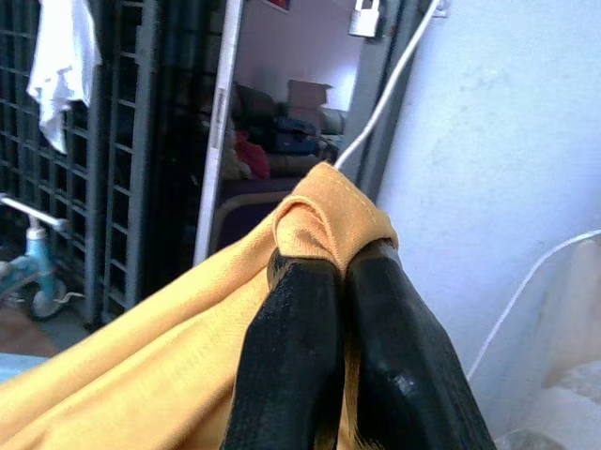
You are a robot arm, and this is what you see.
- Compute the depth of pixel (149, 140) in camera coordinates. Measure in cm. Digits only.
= 115.2
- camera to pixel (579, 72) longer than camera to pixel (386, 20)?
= No.
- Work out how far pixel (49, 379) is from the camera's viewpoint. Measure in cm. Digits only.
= 11.9
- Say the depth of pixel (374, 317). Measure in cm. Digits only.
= 6.3
